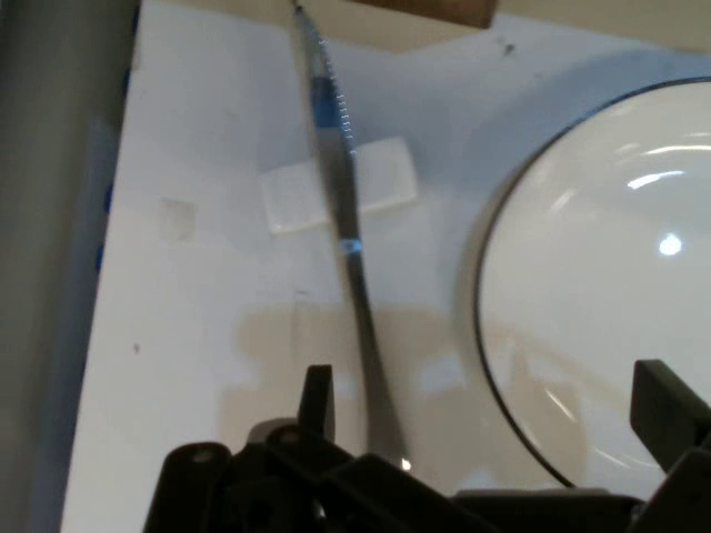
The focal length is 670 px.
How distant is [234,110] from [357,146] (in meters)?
0.065

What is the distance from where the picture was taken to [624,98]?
0.281 meters

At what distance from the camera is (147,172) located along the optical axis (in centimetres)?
34.6

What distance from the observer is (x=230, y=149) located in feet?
1.108

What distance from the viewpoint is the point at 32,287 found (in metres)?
0.676

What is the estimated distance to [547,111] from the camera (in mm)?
311

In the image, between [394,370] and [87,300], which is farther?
[87,300]

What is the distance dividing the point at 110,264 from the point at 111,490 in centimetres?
11.5

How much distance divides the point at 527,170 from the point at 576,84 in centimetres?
5.2

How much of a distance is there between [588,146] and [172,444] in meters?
0.243

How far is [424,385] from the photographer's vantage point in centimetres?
31.7

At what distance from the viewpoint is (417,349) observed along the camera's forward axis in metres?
0.318

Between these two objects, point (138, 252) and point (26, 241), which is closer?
point (138, 252)

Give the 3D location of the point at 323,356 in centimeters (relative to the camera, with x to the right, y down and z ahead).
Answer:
(-1.6, 4.4, 32.6)

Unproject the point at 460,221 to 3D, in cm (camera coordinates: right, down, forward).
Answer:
(4.9, -2.1, 31.6)

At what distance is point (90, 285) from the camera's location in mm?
695

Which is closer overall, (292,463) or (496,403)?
(292,463)

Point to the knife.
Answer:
(346, 239)
